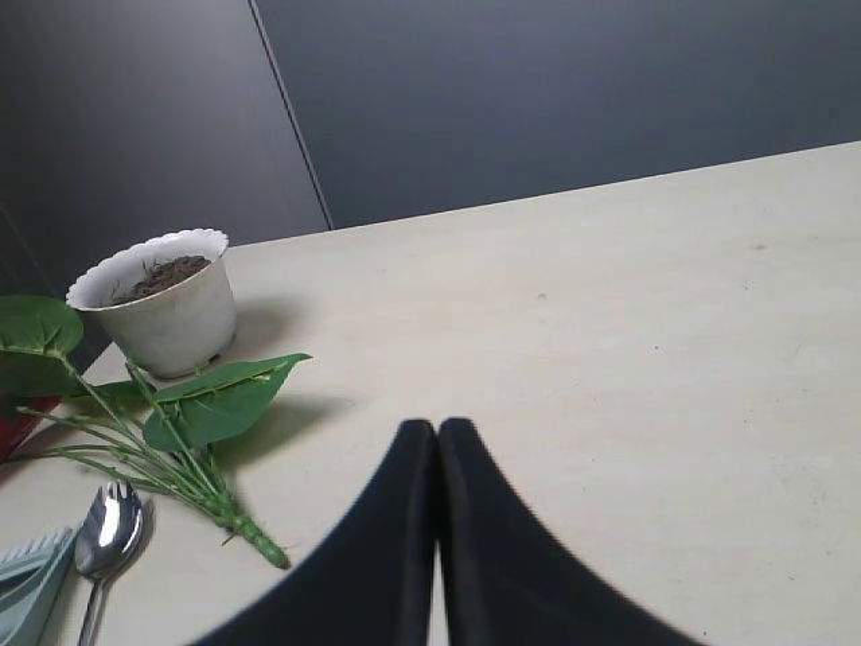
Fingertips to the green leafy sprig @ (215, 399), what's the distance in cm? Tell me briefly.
36.4cm.
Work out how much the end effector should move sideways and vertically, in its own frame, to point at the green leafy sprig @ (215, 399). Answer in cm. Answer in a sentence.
Shift 14.6cm left and 15.4cm down.
